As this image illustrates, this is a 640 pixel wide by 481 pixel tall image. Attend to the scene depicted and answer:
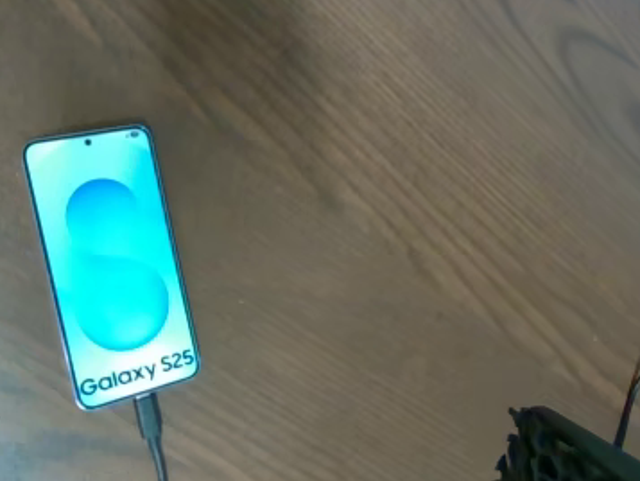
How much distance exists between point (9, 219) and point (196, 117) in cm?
12.0

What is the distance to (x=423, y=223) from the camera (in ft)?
1.40

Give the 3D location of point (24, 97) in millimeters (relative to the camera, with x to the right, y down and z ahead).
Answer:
(-156, -75, 289)

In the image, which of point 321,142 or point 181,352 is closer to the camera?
point 181,352

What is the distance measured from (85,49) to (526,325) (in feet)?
1.23

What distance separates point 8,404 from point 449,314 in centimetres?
29.6

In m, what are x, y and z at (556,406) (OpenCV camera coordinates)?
(0.186, 0.132, 0.489)

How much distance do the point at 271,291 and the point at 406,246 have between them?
0.11m

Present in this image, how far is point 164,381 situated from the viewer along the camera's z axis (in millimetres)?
315

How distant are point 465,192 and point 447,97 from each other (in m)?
0.07

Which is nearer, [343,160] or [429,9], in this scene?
[343,160]

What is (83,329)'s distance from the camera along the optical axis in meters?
0.29

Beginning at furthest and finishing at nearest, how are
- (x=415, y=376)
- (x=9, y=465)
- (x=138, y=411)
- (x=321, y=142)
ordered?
(x=415, y=376) > (x=321, y=142) > (x=138, y=411) > (x=9, y=465)

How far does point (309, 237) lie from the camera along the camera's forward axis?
37.7cm

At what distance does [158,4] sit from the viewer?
0.33 m

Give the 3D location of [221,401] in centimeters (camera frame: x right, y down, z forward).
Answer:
(-5.9, 9.5, 34.2)

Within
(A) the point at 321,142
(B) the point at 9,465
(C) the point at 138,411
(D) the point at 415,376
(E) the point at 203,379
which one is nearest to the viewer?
(B) the point at 9,465

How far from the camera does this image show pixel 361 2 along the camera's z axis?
0.41 metres

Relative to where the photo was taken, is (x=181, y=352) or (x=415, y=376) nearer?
(x=181, y=352)

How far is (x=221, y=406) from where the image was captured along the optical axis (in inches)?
13.46

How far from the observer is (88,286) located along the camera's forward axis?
29.5 centimetres

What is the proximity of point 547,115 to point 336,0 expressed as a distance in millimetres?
211

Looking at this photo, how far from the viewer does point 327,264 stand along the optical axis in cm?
38.3
